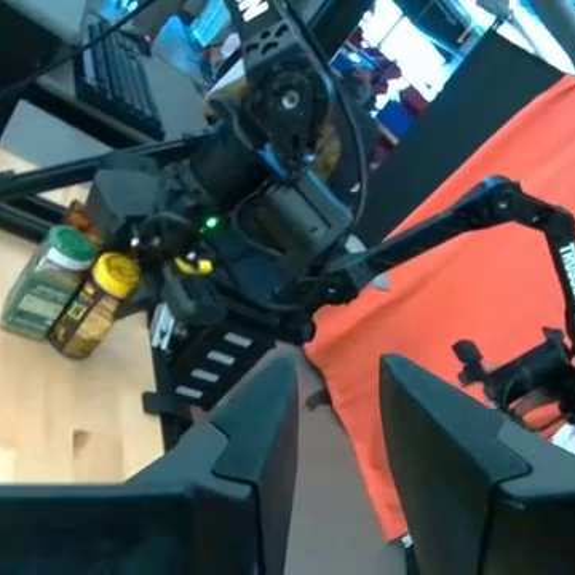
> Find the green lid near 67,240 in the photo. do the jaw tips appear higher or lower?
Lower
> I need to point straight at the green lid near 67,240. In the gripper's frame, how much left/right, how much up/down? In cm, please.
Left: 20.5 centimetres, down: 5.8 centimetres
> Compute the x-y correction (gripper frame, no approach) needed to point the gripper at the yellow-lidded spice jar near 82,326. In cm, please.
Left: 20.4 centimetres, down: 14.3 centimetres
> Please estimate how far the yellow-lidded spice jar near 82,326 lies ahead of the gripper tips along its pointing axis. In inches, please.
About 14.0 inches
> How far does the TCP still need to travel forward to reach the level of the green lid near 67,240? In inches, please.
About 13.9 inches
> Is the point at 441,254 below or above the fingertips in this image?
Above
